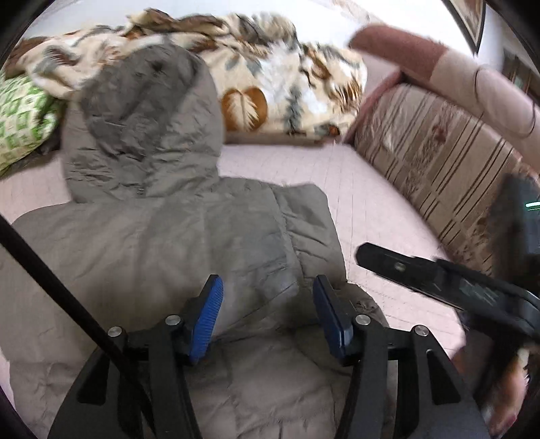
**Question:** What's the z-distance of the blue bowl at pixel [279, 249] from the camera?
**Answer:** I can't see the blue bowl here.

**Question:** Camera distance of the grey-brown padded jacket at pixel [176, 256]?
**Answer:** roughly 192 mm

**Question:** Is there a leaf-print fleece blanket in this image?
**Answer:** yep

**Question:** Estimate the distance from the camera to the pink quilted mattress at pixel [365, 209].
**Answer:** roughly 405 mm

